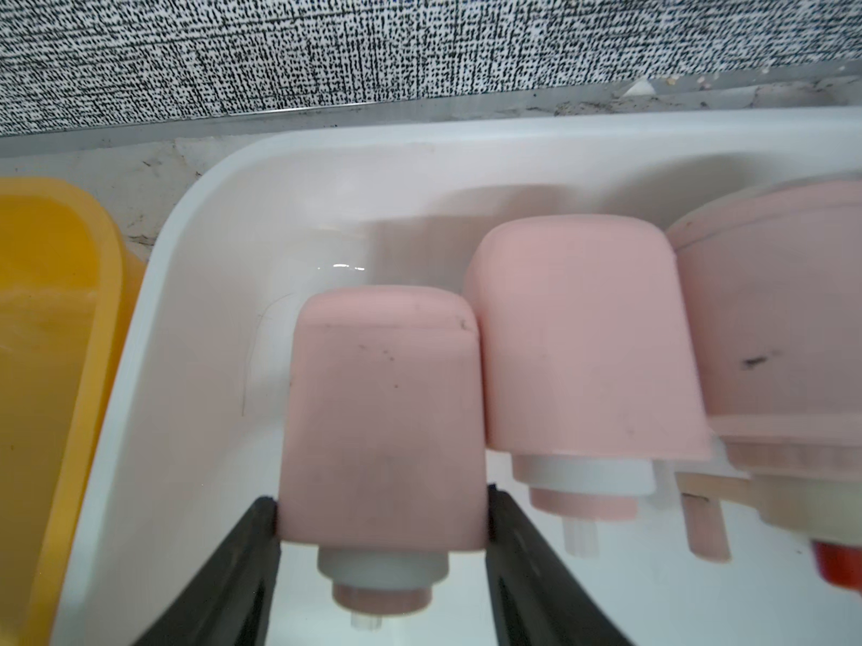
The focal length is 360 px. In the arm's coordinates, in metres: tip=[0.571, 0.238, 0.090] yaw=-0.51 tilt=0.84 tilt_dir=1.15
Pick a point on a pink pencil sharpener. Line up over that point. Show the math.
Pink pencil sharpener: at (383, 426)
Spot straight below the gripper: (382, 519)
Offset right in the picture: about 0.001 m
Offset up in the picture: about 0.021 m
Picture right, in the arm's axes = (cos(yaw), sin(yaw)) = (cos(-0.51), sin(-0.51)) = (0.873, -0.488)
Picture up, in the arm's axes = (-sin(yaw), cos(yaw)) = (0.488, 0.873)
Move = offset right * picture right + offset up * picture up = 0.001 * (0.873, -0.488) + 0.021 * (0.488, 0.873) = (0.011, 0.018) m
Target = tip + move = (0.571, 0.238) + (0.011, 0.018) = (0.582, 0.256) m
Length of the move = sqrt(0.011^2 + 0.018^2) = 0.021 m
Already lined up (within 0.02 m)? 0.021 >= 0.02, so no
